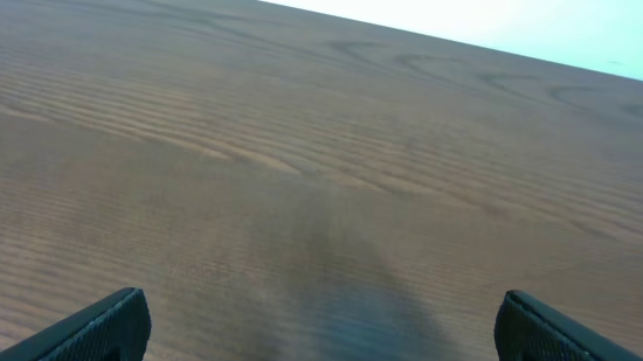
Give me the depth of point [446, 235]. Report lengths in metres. 0.301m
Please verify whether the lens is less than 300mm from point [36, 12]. no
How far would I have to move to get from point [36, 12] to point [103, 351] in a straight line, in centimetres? 52.5cm
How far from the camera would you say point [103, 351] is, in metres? 0.077m
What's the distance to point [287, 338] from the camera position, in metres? 0.227m
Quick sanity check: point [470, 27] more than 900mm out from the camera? no
